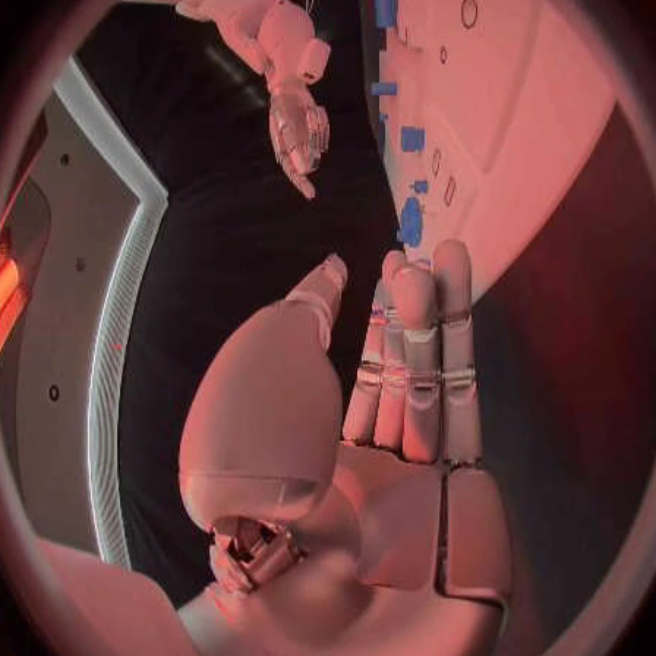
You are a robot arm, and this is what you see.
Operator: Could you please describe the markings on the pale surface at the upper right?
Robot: It has several small, dark-outlined round and elongated shapes on it.
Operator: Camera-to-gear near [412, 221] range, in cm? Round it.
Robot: The estimated depth of the gear near [412, 221] from the camera is 25cm.
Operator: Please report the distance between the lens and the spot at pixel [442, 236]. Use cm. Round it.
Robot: From the viewpoint of this photo, the spot at pixel [442, 236] is 18cm away.
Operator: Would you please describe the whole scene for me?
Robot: A jointed robotic hand fills the foreground, and another robotic hand and arm can be seen near the top against a dark background. At the upper right is a pale surface with several blue pieces on it, while a bright strip edges a grey panel on the left. The view has a reddish tint and a dark circular border.
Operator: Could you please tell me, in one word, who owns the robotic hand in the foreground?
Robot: Unknown
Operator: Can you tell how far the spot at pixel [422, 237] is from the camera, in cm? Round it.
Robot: The estimated depth of the spot at pixel [422, 237] from the camera is 24cm.
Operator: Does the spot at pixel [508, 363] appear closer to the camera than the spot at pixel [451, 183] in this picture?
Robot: yes
